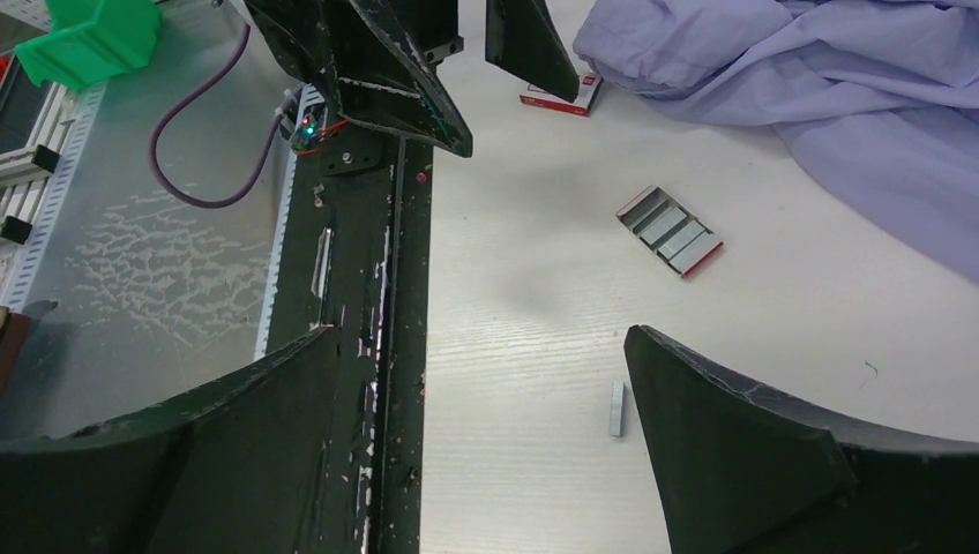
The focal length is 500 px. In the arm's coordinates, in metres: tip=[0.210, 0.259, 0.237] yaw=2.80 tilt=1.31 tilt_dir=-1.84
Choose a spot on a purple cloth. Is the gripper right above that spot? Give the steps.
Purple cloth: at (851, 72)
Spot straight below the gripper: (571, 428)
Offset right in the picture ≈ 0.217 m
Offset up in the picture ≈ 0.229 m
Picture right, in the arm's axes = (cos(yaw), sin(yaw)) = (cos(2.80), sin(2.80)) = (-0.942, 0.335)
Picture up, in the arm's axes = (-sin(yaw), cos(yaw)) = (-0.335, -0.942)
Move = offset right × picture right + offset up × picture up = 0.217 × (-0.942, 0.335) + 0.229 × (-0.335, -0.942) = (-0.281, -0.143) m
Goal = tip + move = (0.210, 0.259) + (-0.281, -0.143) = (-0.071, 0.116) m
Length of the move = √((-0.281)² + (-0.143)²) = 0.315 m
Lined up (within 0.02 m)? 0.315 ≥ 0.02, so no
